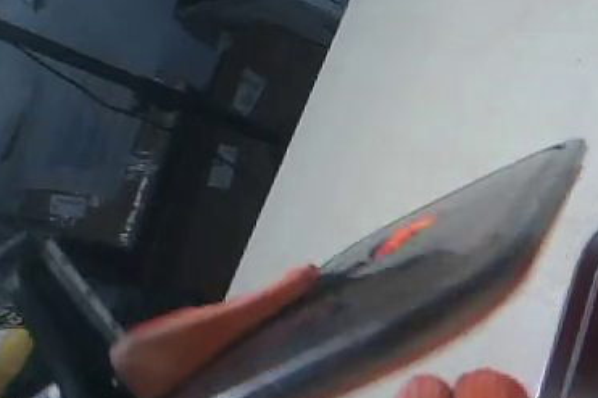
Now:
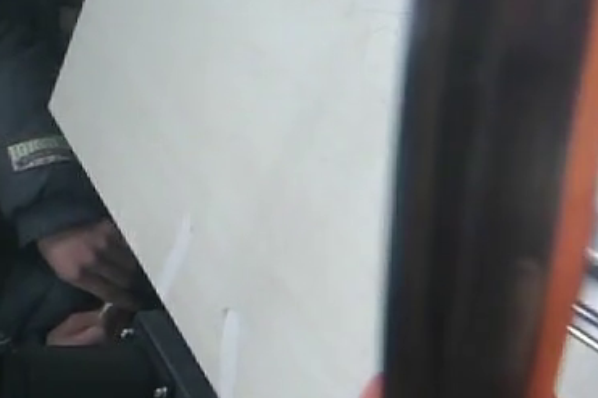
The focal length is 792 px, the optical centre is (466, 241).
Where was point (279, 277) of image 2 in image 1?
out of view
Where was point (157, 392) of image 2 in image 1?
out of view
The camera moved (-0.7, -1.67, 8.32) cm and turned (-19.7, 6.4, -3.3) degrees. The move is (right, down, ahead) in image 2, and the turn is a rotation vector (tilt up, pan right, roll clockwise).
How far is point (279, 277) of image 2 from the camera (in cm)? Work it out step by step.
Same point in image 1: out of view, so can't triangulate
Estimated depth ≈ 50.9 cm
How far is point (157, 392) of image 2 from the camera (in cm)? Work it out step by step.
Same point in image 1: out of view, so can't triangulate
Estimated depth ≈ 54.9 cm
